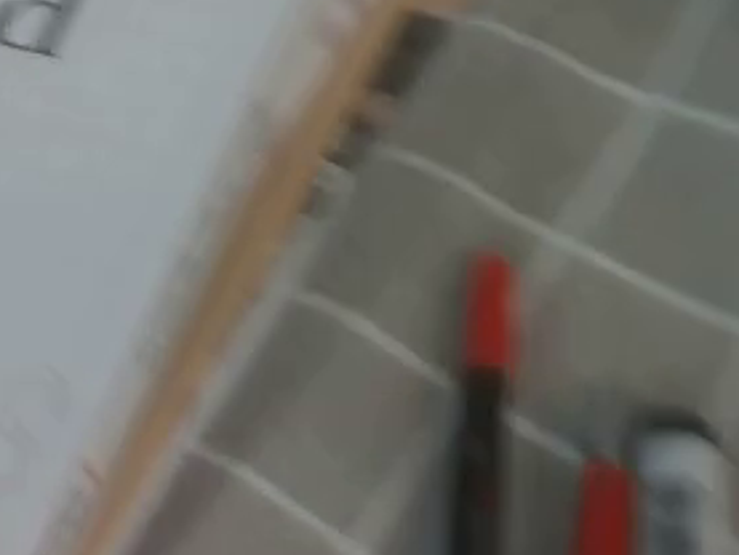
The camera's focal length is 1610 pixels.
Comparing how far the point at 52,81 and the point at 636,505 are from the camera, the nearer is the point at 636,505.
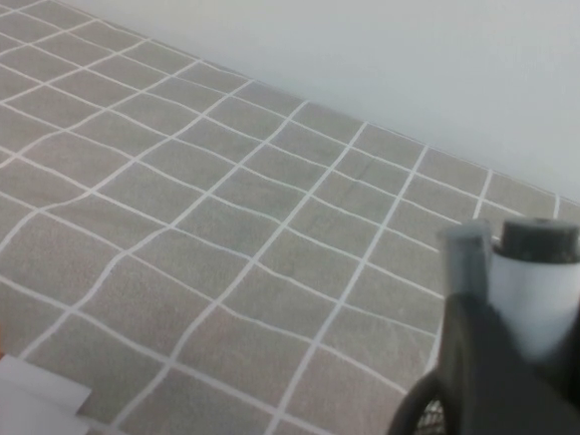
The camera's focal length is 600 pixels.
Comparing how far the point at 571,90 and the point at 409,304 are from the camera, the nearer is the point at 409,304.
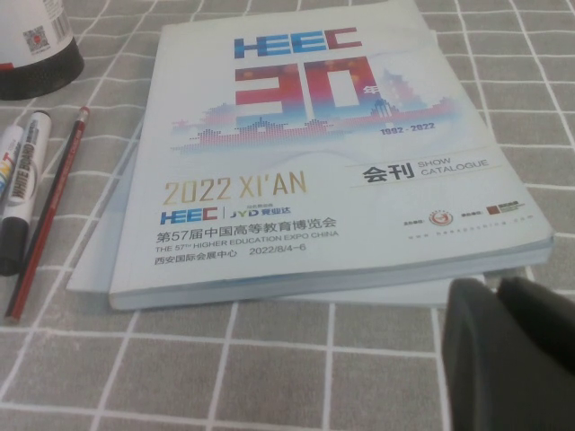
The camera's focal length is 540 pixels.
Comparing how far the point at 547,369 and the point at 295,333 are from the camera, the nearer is the point at 547,369.
